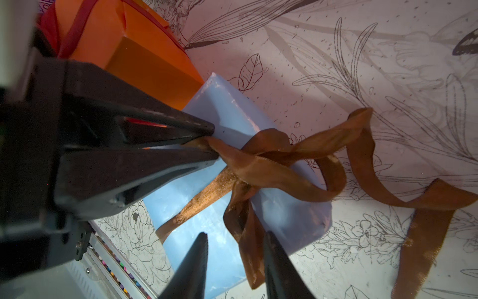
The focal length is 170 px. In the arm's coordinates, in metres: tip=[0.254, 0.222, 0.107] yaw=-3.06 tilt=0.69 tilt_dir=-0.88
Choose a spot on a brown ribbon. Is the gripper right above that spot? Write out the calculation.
Brown ribbon: pixel (258, 168)
Spot straight below the gripper: (240, 237)
Gap right in the image ~ 0.012 m
Gap up in the image ~ 0.039 m
Image right, in the arm's axes = (cos(yaw), sin(yaw)) = (cos(-3.06), sin(-3.06)) = (-0.997, -0.082)
Image up, in the arm's axes = (-sin(yaw), cos(yaw)) = (0.082, -0.997)
Move = gap right * image right + gap up * image up = 0.012 * (-0.997, -0.082) + 0.039 * (0.082, -0.997) = (-0.009, -0.040) m
New position = tip + move = (0.254, 0.222) + (-0.009, -0.040) = (0.245, 0.182) m
Length of the move = sqrt((-0.009)**2 + (-0.040)**2) = 0.041 m
Lined up (within 0.02 m)? 0.041 >= 0.02, so no
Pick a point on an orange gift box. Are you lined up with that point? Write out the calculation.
Orange gift box: pixel (115, 34)
Spot straight below the gripper: (240, 237)
Gap right in the image ~ -0.102 m
Gap up in the image ~ 0.138 m
Image right, in the arm's axes = (cos(yaw), sin(yaw)) = (cos(-3.06), sin(-3.06)) = (-0.997, -0.082)
Image up, in the arm's axes = (-sin(yaw), cos(yaw)) = (0.082, -0.997)
Move = gap right * image right + gap up * image up = -0.102 * (-0.997, -0.082) + 0.138 * (0.082, -0.997) = (0.113, -0.129) m
New position = tip + move = (0.254, 0.222) + (0.113, -0.129) = (0.367, 0.093) m
Length of the move = sqrt(0.113**2 + (-0.129)**2) = 0.171 m
Lined up (within 0.02 m)? 0.171 >= 0.02, so no
